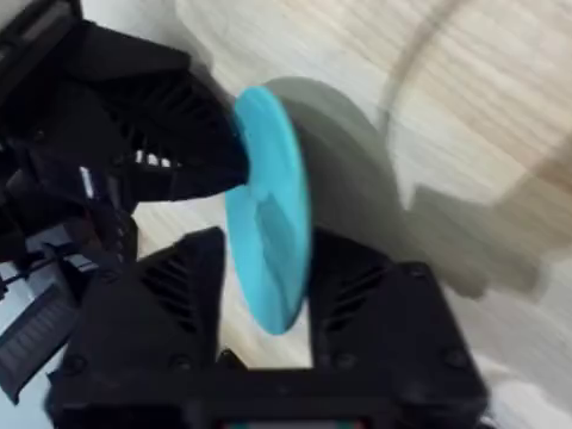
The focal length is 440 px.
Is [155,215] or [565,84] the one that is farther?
[155,215]

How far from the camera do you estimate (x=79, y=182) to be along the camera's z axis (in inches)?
7.42

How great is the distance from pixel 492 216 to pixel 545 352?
5.8 centimetres

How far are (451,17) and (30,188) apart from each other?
36.3cm

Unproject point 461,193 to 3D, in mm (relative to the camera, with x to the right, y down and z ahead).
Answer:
(66, -8, 168)

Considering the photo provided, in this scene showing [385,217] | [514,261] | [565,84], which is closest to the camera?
[565,84]

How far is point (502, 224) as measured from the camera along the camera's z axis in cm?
16.3

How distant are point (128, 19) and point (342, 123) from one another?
0.161m

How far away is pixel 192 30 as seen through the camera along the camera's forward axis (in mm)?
226

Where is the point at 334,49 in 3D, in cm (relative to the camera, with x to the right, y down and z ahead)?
(1.9, -6.7, 17.6)

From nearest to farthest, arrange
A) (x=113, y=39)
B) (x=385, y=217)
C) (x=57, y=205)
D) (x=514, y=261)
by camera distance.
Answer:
(x=514, y=261) → (x=385, y=217) → (x=113, y=39) → (x=57, y=205)

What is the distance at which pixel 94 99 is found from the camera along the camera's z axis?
0.194 meters

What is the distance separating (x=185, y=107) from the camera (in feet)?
0.704

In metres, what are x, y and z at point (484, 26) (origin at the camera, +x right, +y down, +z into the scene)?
(0.061, -0.059, 0.139)

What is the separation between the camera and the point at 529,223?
156 mm

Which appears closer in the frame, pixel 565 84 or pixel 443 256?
pixel 565 84

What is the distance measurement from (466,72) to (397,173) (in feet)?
0.157

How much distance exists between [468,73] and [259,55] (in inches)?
3.79

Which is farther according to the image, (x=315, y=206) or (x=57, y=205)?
(x=57, y=205)

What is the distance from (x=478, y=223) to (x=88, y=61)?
0.614 ft

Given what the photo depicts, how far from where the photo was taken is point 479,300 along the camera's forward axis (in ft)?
0.602

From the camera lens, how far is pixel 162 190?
201 millimetres

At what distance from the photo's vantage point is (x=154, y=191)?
19.9 cm
